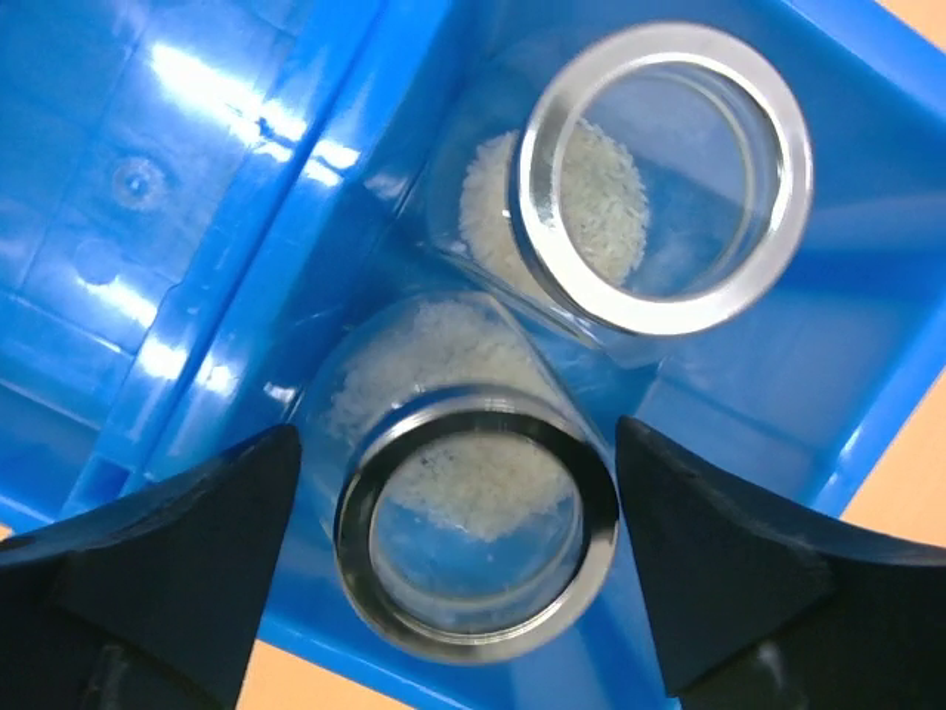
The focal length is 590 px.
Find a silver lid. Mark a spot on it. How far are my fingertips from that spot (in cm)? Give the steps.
Where the fingertips would meet: at (455, 435), depth ≈ 14.9 cm
Silver lid: at (639, 48), depth ≈ 12.1 cm
Forward = object depth - fingertip depth = 12.1 - 14.9 = -2.8 cm
Right of the fingertips ≈ 3.9 cm
Down from the fingertips ≈ -8.4 cm
Total distance = sqrt(forward^2 + right^2 + down^2) = sqrt((-2.8)^2 + 3.9^2 + (-8.4)^2) = 9.7 cm
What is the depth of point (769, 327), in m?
0.183
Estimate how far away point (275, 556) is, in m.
0.135
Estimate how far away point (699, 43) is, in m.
0.121
